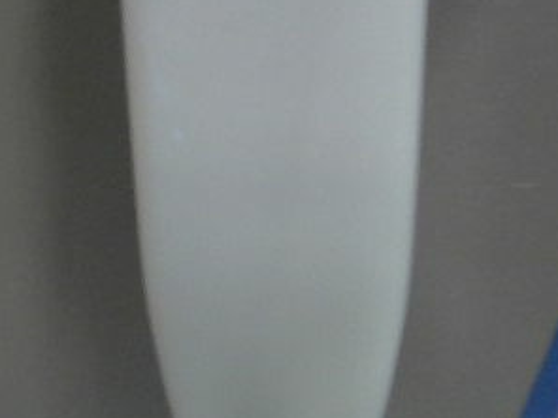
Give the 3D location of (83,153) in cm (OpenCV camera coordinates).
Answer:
(-5.4, -1.5, 23.8)

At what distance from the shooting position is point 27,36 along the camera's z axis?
0.747 ft

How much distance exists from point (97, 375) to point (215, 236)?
0.16 metres

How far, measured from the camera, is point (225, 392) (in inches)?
4.76

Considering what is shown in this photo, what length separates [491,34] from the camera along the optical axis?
226 millimetres

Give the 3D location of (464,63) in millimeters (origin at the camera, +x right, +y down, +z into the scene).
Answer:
(47, -38, 229)

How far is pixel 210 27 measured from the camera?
0.11 meters

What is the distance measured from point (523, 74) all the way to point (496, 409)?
0.321 feet

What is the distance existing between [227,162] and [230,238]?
10 mm

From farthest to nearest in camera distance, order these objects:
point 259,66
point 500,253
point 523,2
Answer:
point 500,253, point 523,2, point 259,66

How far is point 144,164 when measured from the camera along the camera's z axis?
0.12m

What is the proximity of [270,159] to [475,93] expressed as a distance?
0.13 meters

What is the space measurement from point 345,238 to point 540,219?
0.14 metres

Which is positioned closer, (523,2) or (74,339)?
(523,2)

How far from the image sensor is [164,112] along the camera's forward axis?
112mm

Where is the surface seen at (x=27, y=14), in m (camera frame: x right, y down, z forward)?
(-0.067, -0.052, 0.225)

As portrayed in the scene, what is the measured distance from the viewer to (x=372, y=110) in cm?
11.3

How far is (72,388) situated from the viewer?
26.2 centimetres

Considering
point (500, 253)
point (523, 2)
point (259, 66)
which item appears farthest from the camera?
point (500, 253)

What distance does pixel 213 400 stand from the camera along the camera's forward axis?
122 mm

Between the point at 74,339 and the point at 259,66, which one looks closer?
the point at 259,66

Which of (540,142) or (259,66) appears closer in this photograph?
(259,66)

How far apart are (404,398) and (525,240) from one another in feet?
0.19
